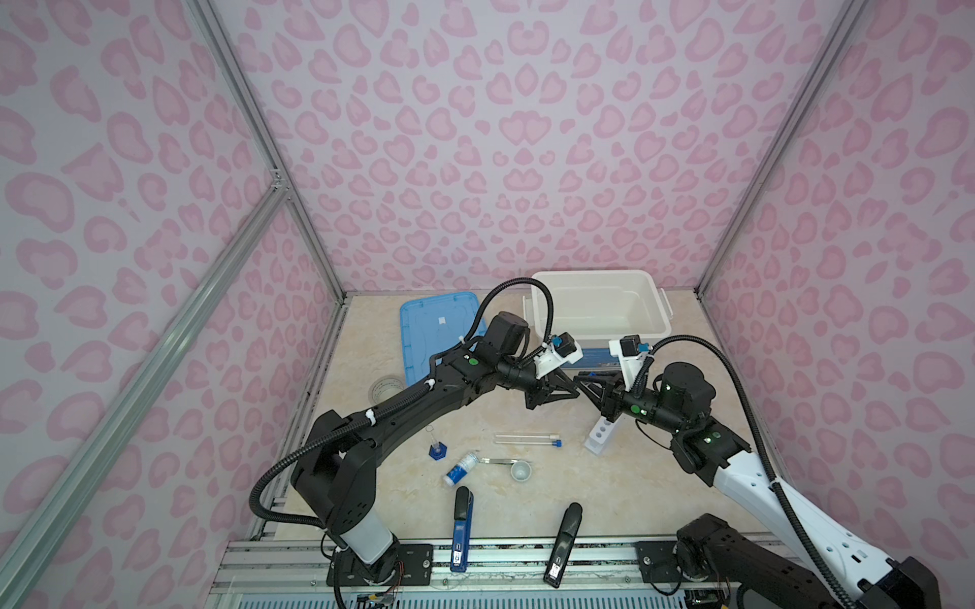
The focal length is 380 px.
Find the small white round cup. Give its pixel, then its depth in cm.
(521, 471), 85.5 cm
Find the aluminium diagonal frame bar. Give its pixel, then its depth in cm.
(264, 215), 84.0 cm
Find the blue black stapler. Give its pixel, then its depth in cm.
(463, 513), 76.7 cm
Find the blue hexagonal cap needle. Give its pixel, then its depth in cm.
(436, 450), 88.9 cm
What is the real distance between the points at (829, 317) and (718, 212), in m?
0.40
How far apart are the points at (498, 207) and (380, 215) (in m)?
0.33
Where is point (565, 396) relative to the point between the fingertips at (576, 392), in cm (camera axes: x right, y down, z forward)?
-2.3, 0.7, -1.2
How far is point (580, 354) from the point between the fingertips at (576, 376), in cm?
8.0
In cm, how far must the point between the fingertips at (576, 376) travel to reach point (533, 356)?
13.0
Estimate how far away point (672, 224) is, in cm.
108.6
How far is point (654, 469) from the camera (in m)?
0.87
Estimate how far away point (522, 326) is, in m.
0.64
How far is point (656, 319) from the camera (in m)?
0.96
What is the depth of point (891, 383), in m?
0.68
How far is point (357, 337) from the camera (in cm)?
112.4
